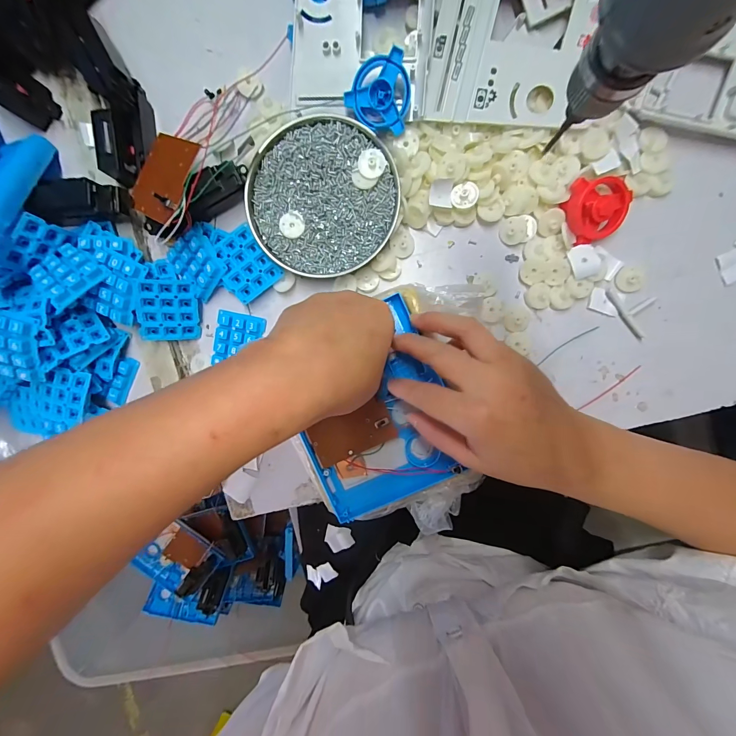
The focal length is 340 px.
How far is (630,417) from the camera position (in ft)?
1.03

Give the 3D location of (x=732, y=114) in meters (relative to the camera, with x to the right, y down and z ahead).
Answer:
(0.297, -0.207, 0.274)

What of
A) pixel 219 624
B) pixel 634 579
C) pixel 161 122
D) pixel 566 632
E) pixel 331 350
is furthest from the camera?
pixel 219 624

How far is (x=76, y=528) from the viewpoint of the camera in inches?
4.79

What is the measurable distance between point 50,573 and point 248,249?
0.27 meters

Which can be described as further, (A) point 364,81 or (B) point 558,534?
(B) point 558,534

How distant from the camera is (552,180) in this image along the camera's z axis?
0.29 meters

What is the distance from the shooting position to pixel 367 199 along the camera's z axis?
298 mm

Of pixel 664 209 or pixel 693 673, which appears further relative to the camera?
pixel 664 209

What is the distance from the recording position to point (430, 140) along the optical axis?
0.983 feet

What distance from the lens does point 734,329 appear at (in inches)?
11.78

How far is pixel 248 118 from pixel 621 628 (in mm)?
495

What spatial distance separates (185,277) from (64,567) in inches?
10.29

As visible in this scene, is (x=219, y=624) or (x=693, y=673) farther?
(x=219, y=624)

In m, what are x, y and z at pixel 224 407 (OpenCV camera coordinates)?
(-0.064, 0.018, 0.151)

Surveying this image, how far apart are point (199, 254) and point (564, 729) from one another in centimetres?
40.9

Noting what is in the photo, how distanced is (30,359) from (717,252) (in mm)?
606

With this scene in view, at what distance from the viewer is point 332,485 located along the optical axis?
308mm

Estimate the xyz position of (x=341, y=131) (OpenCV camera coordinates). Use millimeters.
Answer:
(-23, -206, 293)

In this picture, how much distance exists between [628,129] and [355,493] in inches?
15.43

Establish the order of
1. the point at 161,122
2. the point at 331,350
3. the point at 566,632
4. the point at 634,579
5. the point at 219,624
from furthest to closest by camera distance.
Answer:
the point at 219,624
the point at 161,122
the point at 634,579
the point at 566,632
the point at 331,350

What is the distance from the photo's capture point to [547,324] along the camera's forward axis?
0.32 m

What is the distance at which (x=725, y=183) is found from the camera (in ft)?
0.95
